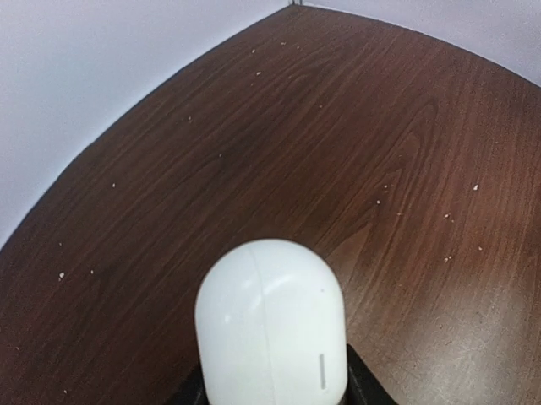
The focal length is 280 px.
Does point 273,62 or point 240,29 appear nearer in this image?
point 273,62

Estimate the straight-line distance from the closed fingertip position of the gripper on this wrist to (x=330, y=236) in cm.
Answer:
18.2

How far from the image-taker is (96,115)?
0.40m

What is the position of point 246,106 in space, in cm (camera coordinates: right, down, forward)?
(-4.4, -14.6, 37.9)

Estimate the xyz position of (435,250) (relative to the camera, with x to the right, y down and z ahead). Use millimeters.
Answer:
(151, 38, 243)

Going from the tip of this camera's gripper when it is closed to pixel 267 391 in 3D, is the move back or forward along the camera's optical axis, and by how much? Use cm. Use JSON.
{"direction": "back", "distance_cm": 3.8}

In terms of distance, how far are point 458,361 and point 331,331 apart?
214 mm

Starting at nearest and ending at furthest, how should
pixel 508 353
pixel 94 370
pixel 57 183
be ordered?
pixel 508 353, pixel 94 370, pixel 57 183

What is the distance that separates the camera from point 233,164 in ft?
1.07

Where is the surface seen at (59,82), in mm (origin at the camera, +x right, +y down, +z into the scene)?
(-340, -201, 321)

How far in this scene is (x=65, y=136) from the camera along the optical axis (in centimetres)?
37.2

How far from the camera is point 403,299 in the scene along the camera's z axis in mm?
226

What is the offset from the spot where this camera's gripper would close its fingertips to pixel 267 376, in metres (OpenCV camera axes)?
(-0.003, -0.016, -0.037)

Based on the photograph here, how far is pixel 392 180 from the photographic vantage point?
289 mm

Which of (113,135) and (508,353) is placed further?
(113,135)

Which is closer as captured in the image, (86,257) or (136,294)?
(136,294)

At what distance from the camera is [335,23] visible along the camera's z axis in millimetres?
507

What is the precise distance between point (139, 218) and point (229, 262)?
0.28 metres

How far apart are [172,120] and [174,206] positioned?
0.16 metres

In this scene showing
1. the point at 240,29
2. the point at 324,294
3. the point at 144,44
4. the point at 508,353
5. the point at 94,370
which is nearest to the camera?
the point at 324,294

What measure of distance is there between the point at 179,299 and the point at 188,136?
219 millimetres

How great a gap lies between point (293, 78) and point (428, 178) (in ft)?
0.81

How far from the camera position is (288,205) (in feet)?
0.95

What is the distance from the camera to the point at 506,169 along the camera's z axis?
0.28 meters

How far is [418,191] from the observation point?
10.98 inches

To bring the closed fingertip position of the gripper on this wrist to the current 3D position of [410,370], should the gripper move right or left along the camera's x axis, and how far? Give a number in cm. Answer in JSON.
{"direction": "right", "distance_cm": 10.9}

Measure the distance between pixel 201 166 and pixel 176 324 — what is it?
18.4 centimetres
